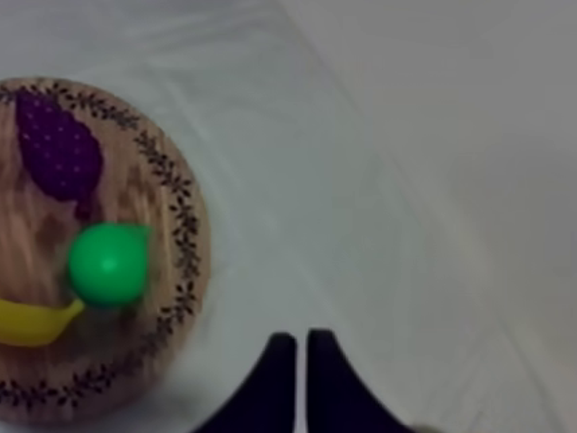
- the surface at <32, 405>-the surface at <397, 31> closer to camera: The surface at <32, 405>.
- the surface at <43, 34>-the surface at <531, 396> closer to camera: The surface at <43, 34>.
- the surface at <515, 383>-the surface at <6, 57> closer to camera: The surface at <6, 57>.
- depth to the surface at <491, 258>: 576 millimetres.
